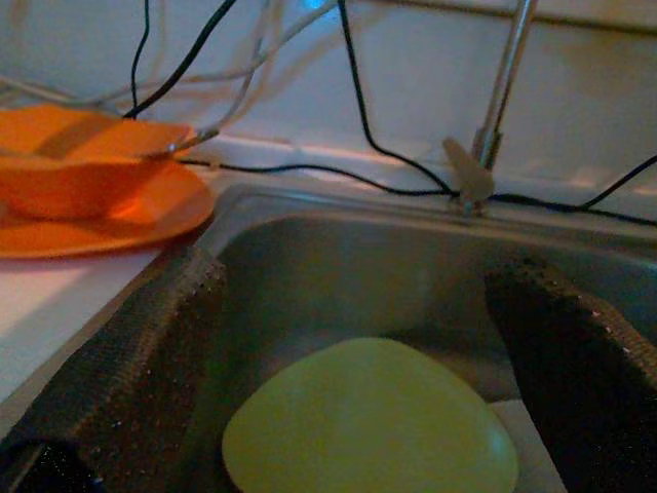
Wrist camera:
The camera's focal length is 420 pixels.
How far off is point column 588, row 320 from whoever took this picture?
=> 70 millimeters.
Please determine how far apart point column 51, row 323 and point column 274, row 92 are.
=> 338 millimeters.
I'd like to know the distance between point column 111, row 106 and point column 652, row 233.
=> 636 millimeters.
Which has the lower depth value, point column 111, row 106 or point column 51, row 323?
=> Point column 51, row 323.
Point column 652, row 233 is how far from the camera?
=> 465 millimeters.
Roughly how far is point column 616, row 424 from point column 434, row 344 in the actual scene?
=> 426 millimeters.
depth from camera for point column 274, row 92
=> 462 millimeters.
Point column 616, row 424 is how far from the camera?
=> 64 millimeters.
